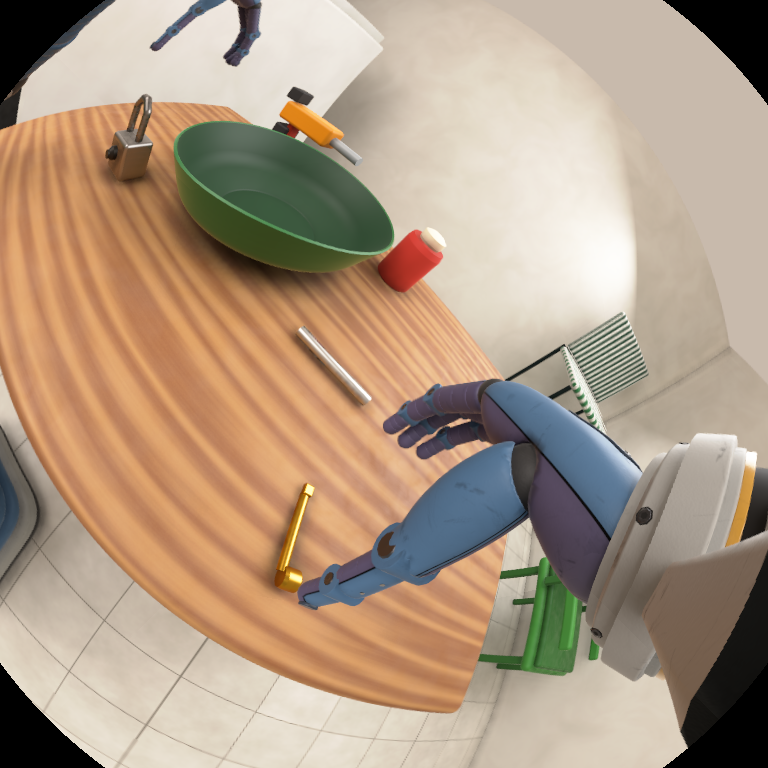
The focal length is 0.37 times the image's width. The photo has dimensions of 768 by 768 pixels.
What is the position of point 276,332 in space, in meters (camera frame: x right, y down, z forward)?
(-0.146, -0.070, 0.367)

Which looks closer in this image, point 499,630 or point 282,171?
point 282,171

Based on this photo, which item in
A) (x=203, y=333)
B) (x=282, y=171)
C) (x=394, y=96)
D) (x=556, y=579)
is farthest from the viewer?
(x=394, y=96)

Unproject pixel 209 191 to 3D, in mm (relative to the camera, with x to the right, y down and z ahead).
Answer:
(-196, -216, 228)

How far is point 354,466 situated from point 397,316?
353 millimetres

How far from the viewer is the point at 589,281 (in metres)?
1.79

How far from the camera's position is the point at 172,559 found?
0.554ft

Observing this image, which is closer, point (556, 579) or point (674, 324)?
point (556, 579)

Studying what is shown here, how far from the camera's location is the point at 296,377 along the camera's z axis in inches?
14.06

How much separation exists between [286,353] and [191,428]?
16.3 centimetres

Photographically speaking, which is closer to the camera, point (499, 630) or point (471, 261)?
point (499, 630)

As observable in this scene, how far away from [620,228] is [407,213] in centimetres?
177.8

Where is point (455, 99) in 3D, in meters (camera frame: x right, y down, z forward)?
(0.553, -2.202, 1.378)

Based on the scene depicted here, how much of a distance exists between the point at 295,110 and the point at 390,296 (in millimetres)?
557

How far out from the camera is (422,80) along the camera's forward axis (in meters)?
1.34

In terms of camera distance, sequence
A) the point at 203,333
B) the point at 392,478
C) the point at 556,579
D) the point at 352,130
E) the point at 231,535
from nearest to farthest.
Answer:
the point at 231,535, the point at 203,333, the point at 392,478, the point at 556,579, the point at 352,130

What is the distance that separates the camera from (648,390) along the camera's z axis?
1.96 metres

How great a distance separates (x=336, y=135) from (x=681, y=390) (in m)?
3.22

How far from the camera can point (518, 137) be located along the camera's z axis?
140.4 centimetres

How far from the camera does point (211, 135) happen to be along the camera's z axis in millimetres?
316

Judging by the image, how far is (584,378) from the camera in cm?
198.3

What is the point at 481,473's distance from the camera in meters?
0.08

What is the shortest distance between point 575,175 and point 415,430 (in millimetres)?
2431
